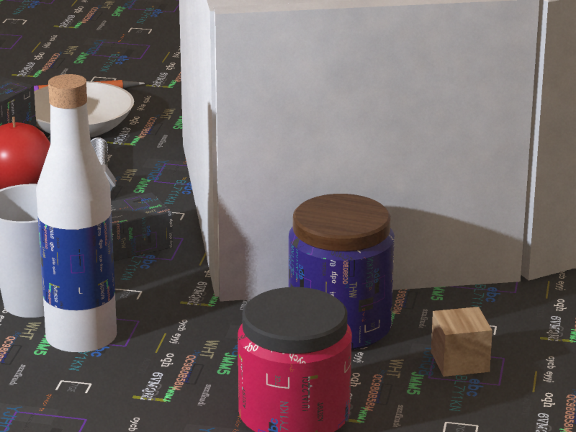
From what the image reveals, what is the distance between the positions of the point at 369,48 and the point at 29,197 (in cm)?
32.6

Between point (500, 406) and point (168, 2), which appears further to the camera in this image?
point (168, 2)

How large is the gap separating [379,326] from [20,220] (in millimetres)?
328

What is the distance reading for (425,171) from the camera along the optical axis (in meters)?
1.573

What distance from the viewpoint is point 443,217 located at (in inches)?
62.83

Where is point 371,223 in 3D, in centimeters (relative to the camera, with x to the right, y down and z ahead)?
(6.8, 0.6, 149.8)

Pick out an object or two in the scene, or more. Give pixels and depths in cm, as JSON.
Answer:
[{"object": "block", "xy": [461, 341], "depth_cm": 148.1}]

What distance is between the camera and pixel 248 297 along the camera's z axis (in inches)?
63.18

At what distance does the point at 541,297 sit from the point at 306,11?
337 millimetres

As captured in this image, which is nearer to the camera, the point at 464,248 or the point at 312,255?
the point at 312,255

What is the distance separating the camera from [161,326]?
5.130 feet

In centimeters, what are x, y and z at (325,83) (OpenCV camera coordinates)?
(3.1, -11.0, 152.3)

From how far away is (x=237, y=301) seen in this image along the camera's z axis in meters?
1.603

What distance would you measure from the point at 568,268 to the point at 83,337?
0.445m

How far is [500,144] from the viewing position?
1.572 metres

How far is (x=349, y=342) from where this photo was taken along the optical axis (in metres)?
1.395

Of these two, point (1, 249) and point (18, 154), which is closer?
point (1, 249)

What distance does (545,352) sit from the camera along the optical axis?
1.527m
